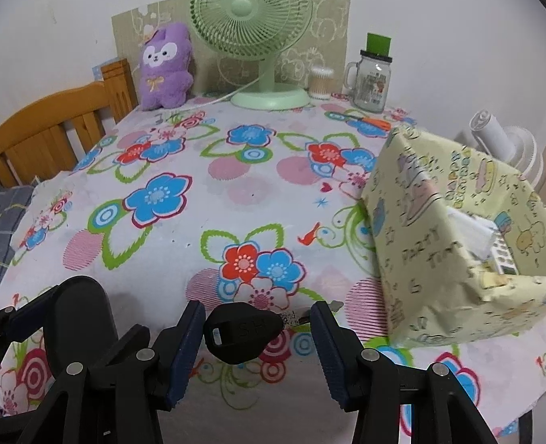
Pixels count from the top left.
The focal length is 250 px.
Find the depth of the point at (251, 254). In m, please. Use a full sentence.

Measured from the camera, the point at (251, 254) is 0.208 meters away.

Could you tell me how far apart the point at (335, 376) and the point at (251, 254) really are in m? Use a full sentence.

The point at (335, 376) and the point at (251, 254) sit about 0.142 meters from each other.

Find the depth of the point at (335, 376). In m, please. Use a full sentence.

The point at (335, 376) appears at a camera distance of 0.074 meters.

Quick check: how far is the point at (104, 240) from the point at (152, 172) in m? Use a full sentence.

From the point at (104, 240) to the point at (152, 172) it is 0.122 meters.

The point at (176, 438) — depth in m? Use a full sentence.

The camera is separated from the point at (176, 438) by 0.101 meters.

